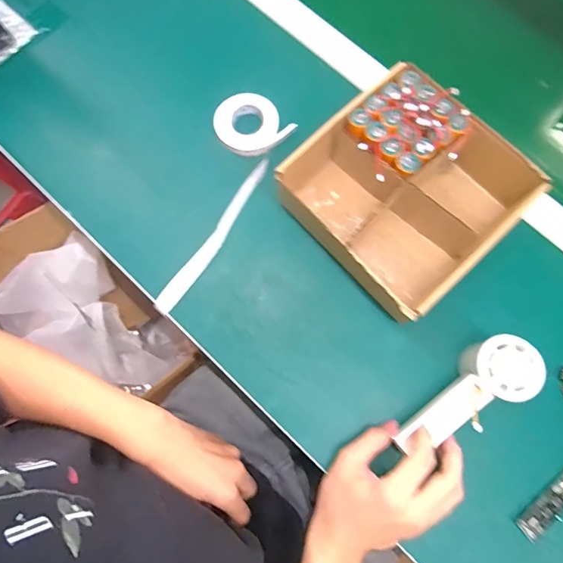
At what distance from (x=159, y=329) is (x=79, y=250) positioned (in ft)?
1.03

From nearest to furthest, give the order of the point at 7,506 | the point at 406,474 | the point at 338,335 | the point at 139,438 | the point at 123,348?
the point at 7,506 < the point at 406,474 < the point at 139,438 < the point at 338,335 < the point at 123,348

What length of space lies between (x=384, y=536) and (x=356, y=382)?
5.41 inches

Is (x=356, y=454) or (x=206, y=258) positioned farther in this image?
(x=206, y=258)

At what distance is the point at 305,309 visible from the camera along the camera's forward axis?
1.545ft

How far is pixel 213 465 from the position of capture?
0.43m

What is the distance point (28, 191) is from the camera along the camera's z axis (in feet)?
3.74

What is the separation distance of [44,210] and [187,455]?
25.45 inches

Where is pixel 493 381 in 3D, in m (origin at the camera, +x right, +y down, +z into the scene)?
(0.193, 0.091, 0.390)

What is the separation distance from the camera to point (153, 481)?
1.293 ft

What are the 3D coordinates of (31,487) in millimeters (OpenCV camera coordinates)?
(-154, 127, 265)

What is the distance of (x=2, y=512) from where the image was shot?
0.23 metres

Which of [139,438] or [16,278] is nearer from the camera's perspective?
[139,438]

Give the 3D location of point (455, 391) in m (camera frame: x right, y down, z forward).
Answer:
(0.166, 0.105, 0.406)

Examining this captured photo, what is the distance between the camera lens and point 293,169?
0.49 meters

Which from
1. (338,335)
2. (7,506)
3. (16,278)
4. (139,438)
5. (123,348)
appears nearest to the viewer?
(7,506)

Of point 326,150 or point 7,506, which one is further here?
point 326,150

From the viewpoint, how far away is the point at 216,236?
1.558 feet

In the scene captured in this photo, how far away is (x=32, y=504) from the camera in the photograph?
0.830ft

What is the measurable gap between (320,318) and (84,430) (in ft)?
0.84

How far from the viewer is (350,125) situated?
0.43 meters

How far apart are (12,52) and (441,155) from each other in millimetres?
546

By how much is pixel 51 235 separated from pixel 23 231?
5.7 cm
